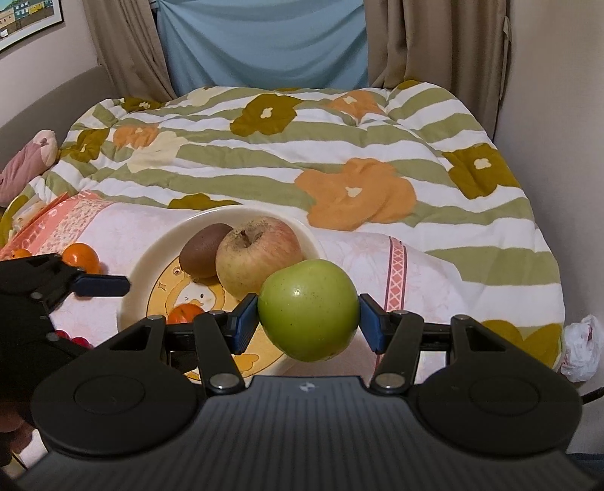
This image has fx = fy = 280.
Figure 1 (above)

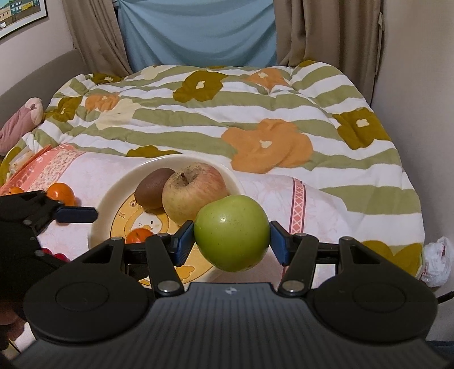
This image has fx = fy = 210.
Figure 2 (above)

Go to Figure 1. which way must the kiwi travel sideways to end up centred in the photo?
right
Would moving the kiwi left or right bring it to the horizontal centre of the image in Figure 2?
right
